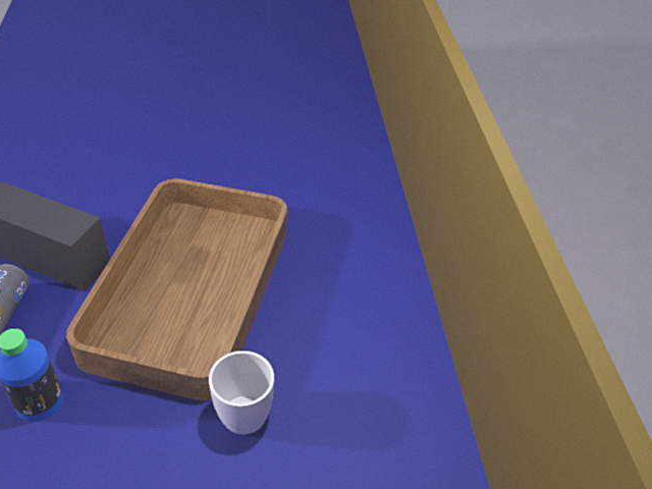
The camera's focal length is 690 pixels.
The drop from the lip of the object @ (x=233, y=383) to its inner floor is 8.1 cm.
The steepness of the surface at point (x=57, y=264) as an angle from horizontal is 90°.
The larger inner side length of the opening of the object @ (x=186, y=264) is 34.2 cm.
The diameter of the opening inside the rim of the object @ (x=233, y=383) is 7.2 cm.
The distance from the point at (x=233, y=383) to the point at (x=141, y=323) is 18.0 cm.
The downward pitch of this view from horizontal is 45°.
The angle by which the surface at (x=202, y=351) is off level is 0°.
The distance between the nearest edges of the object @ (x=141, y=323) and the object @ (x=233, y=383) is 0.5 cm.
